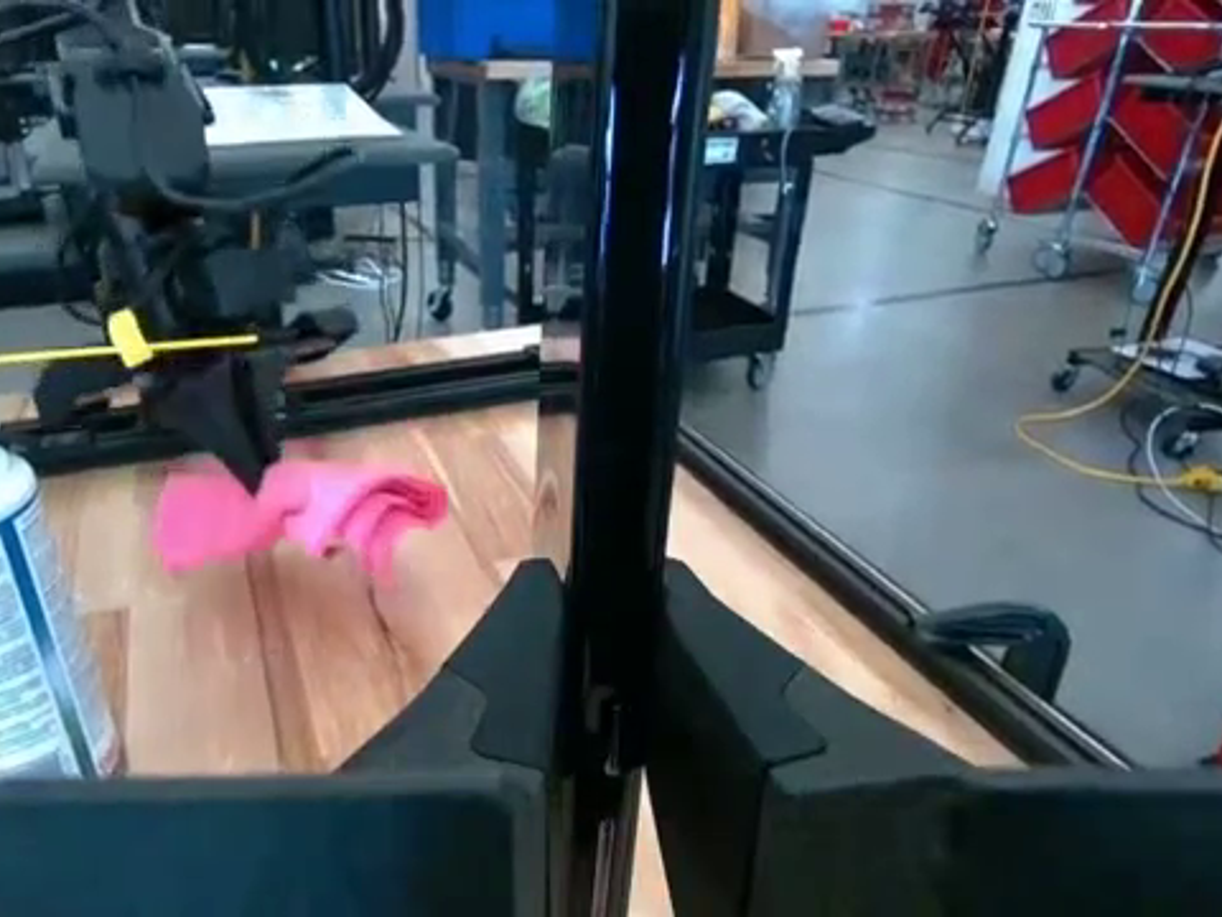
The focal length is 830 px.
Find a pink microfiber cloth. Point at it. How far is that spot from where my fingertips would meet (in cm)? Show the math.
Where the fingertips would meet: pixel (606, 598), depth ≈ 10.9 cm
Pink microfiber cloth: pixel (329, 505), depth ≈ 45.6 cm
Forward = object depth − fingertip depth = 45.6 − 10.9 = 34.7 cm
Right of the fingertips ≈ -11.9 cm
Down from the fingertips ≈ 0.8 cm
Total distance = √(forward² + right² + down²) = √(34.7² + (-11.9)² + 0.8²) = 36.7 cm
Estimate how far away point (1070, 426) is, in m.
2.52
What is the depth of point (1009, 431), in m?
2.48
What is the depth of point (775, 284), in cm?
271.9
